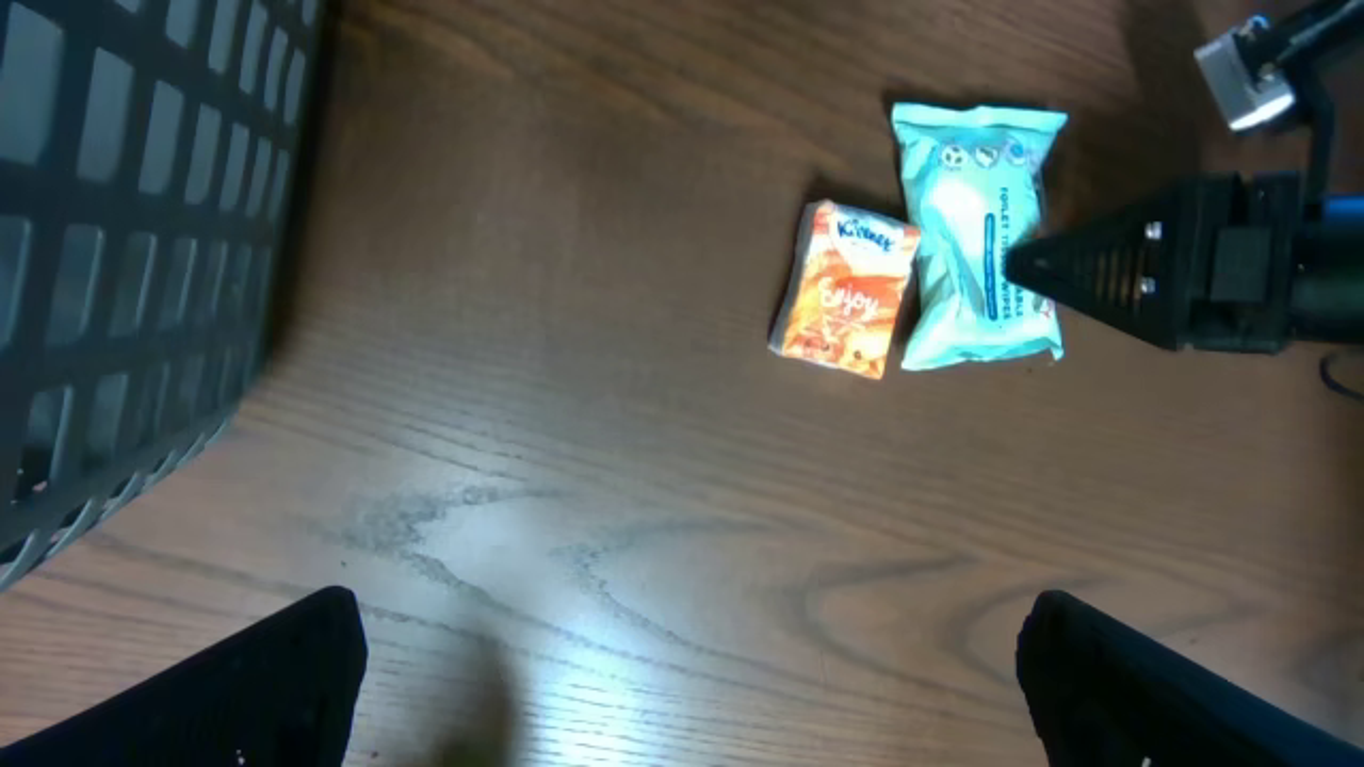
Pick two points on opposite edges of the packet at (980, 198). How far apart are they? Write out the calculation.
Actual size ~ 12.1 cm
Opposite edges: (980, 107), (980, 361)
Size in the image = 361 - 107 = 254 px
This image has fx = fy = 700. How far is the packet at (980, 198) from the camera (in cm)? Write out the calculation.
Depth = focal length * actual size / size in the image = 700 * 12.1 / 254 = 33.3 cm
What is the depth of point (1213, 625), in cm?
40.4
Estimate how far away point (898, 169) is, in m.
0.340
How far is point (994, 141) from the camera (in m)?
0.325
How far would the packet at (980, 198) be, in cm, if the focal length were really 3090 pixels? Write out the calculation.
Depth = focal length * actual size / size in the image = 3090 * 12.1 / 254 = 147.2 cm
